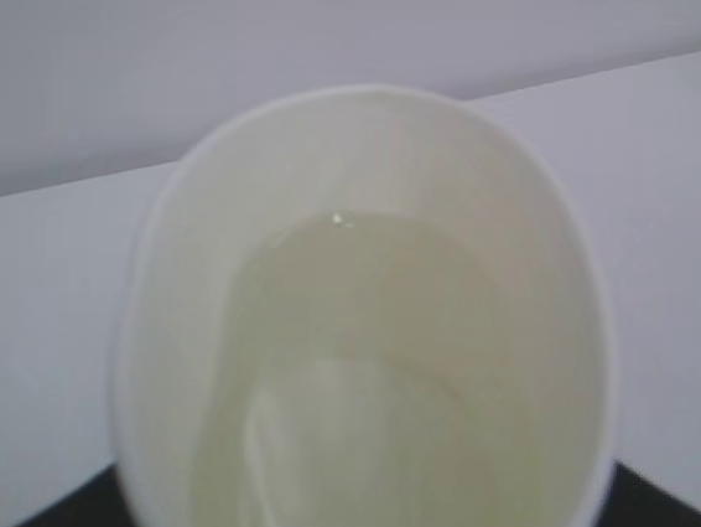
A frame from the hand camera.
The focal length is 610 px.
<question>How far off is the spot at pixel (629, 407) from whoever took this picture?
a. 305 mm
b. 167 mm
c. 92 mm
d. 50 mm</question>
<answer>a</answer>
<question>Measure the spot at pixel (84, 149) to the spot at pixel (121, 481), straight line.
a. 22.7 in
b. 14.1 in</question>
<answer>b</answer>
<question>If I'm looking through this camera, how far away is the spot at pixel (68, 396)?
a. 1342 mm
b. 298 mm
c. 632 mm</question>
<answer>b</answer>
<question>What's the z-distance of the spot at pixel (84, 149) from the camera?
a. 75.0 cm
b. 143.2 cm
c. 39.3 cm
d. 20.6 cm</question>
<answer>c</answer>
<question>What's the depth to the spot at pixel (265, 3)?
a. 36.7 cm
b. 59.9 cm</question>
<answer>a</answer>
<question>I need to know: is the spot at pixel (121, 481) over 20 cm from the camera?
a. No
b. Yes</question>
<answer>a</answer>
